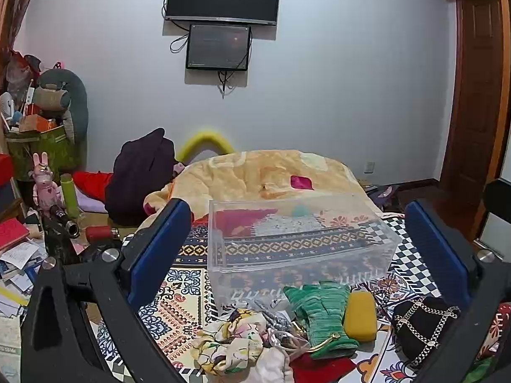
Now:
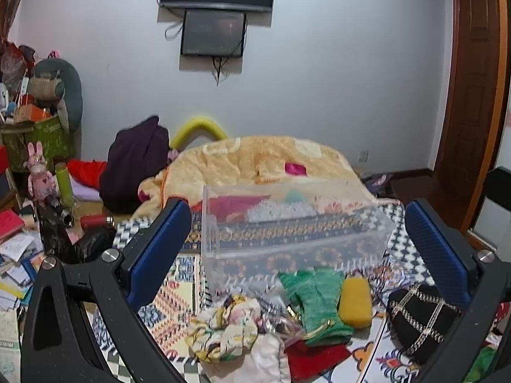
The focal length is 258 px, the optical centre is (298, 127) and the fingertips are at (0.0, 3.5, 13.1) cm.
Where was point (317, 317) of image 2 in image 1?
[322, 330]
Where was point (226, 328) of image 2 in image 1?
[232, 341]
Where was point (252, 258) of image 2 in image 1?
[258, 273]
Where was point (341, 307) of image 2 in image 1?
[346, 320]
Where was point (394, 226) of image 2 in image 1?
[400, 239]
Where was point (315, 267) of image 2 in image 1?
[320, 281]
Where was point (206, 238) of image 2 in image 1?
[212, 252]
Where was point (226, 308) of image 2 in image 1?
[232, 322]
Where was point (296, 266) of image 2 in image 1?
[302, 280]
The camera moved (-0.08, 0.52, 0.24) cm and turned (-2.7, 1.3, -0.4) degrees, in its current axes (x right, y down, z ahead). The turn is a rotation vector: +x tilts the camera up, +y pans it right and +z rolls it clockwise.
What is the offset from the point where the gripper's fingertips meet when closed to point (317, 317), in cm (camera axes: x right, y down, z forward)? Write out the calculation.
In image 1: (322, 330)
Lens distortion: too large to triangulate
Depth by eye ≈ 21.2 cm
Right of the camera ≈ 1.9 cm
Down from the camera ≈ 19.6 cm
Offset = (right, down, depth) - fingertips = (1.9, 19.6, 21.2) - (0.0, 3.5, 13.1) = (1.9, 16.1, 8.1) cm
Between the fingers? no
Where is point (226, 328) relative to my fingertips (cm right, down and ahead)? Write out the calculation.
In image 1: (232, 341)
Lens distortion: too large to triangulate
Depth by eye ≈ 16.9 cm
Right of the camera ≈ -6.4 cm
Down from the camera ≈ 17.7 cm
Offset = (right, down, depth) - fingertips = (-6.4, 17.7, 16.9) - (0.0, 3.5, 13.1) = (-6.4, 14.2, 3.8) cm
Between the fingers? no
